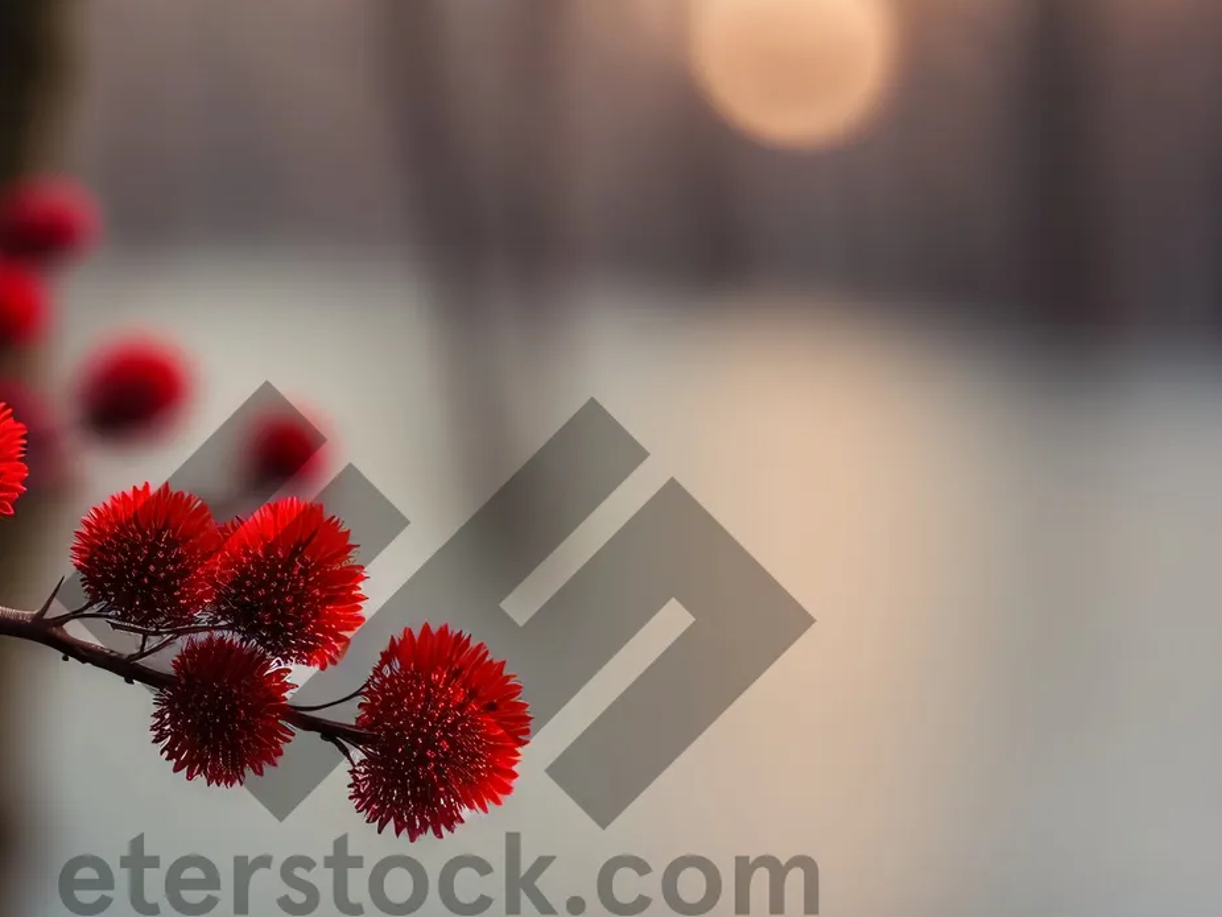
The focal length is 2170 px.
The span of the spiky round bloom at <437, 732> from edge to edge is 24 millimeters.
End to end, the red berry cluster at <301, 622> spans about 57 millimeters.
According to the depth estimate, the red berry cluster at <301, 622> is 244 millimeters from the camera.
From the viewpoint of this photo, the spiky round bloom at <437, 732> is 243 millimeters away.
